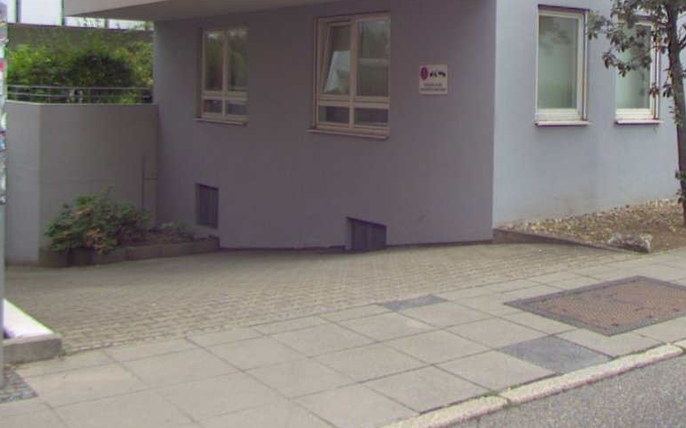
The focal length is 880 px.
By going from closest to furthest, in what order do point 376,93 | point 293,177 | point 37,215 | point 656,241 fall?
point 656,241 < point 376,93 < point 293,177 < point 37,215

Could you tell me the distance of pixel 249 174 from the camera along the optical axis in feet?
48.7

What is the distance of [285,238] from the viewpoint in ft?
45.9

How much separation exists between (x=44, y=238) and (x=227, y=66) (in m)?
4.82

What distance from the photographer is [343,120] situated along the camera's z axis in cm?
1319

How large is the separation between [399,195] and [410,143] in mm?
700

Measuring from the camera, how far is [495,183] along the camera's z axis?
9.96m

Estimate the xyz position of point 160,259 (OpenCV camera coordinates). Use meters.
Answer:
(-2.84, 0.64, 14.40)

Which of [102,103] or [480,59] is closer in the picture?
[480,59]

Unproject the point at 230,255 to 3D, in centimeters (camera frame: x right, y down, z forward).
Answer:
(-159, 55, 1300)

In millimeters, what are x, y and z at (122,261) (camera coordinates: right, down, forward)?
(-3497, 687, 14756)

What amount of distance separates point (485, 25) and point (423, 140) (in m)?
1.76

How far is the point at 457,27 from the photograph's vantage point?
1027 centimetres

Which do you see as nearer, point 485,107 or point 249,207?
point 485,107

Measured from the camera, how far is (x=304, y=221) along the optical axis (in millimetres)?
13456

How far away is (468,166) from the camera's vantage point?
10300 millimetres

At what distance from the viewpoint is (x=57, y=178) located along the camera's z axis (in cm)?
1700

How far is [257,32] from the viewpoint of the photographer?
14.3 m

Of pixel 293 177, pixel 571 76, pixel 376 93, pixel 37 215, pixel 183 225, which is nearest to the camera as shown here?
pixel 571 76

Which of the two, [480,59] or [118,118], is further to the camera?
[118,118]

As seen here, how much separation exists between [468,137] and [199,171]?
7.47 meters

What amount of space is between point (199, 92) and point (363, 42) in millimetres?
5006

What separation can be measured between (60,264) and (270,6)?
19.0 ft
